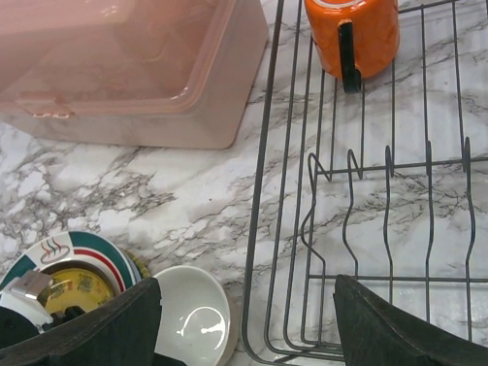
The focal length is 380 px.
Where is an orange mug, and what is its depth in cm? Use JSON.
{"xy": [354, 30], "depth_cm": 34.6}
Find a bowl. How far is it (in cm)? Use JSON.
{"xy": [199, 324], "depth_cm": 41.5}
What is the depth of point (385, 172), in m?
0.390
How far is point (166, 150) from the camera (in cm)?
51.6
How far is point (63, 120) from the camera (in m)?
0.493
